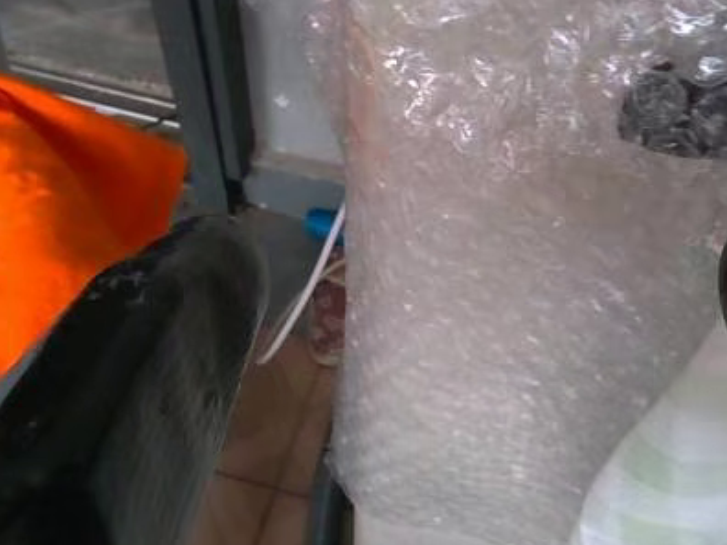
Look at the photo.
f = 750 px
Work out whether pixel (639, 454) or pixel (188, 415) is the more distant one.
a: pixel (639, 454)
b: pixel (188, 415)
a

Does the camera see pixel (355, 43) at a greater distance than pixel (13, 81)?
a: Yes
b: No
b

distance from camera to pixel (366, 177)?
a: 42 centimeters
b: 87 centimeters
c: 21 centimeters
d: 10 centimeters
c

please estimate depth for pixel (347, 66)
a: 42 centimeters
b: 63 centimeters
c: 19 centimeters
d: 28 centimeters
c

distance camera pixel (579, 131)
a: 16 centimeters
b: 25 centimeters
a

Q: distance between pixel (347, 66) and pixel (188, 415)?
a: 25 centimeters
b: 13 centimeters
b

